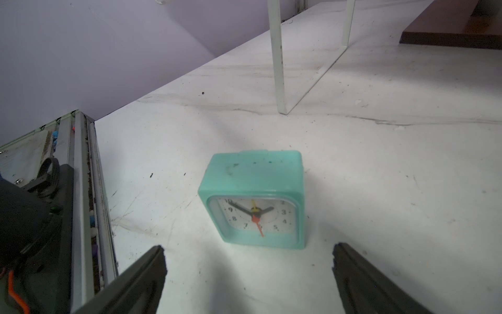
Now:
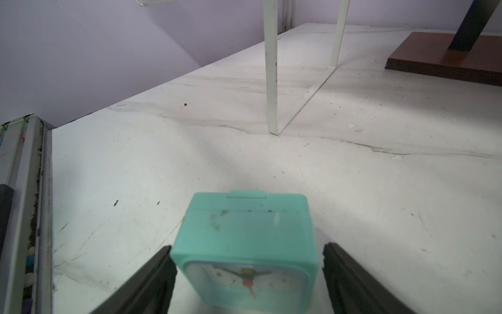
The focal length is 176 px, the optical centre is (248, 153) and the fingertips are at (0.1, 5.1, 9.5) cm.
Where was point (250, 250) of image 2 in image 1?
[254, 186]
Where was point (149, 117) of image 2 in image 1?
[172, 106]
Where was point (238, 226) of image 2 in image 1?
[245, 172]
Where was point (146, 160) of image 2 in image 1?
[172, 142]
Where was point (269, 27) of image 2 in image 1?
[273, 14]
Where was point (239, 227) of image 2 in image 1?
[247, 173]
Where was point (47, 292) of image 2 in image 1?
[107, 239]
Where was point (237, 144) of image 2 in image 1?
[249, 124]
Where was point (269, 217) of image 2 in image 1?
[269, 166]
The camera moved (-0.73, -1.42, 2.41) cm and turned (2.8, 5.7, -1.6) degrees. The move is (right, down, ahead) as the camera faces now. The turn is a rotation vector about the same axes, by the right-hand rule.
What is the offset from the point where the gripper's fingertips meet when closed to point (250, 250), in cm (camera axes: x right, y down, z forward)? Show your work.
Match in image 1: (254, 186)
Lens distortion: small
With the camera's turn undone = (254, 186) rotated by (-2.8, -5.7, 1.6) degrees = (235, 195)
Shift in y = 195 - 250 = -55 px
Pixels from centre = 195 - 153 = 42 px
Depth = (focal length · move down - pixels from centre · move ahead) / shift = (176 · (-1.42) - 42 · 2.41) / (-55) = (-249.92 - 101.22) / (-55) = -351.14 / (-55) = 6.4 cm
Right of the camera ≈ 0.1 cm
Down from the camera ≈ 3.3 cm
From the fingertips = (right, down, depth) - fingertips = (0.1, 3.3, 6.4) - (0.1, 5.1, 9.5) = (0.0, -1.8, -3.1) cm
Is that point where the fingertips would close? no
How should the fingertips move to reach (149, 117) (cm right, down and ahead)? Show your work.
Match in image 1: (172, 106)
Lens distortion: small
With the camera's turn undone = (172, 106) rotated by (-2.8, -5.7, 1.6) degrees = (153, 111)
Shift in y = 111 - 117 = -6 px, too small to triangulate
Estimated depth ≈ 28.1 cm
Right of the camera ≈ -15.7 cm
Down from the camera ≈ -5.4 cm
From the fingertips = (right, down, depth) - fingertips = (-15.7, -5.4, 28.1) - (0.1, 5.1, 9.5) = (-15.8, -10.5, 18.6) cm
Is that point where the fingertips would close? no
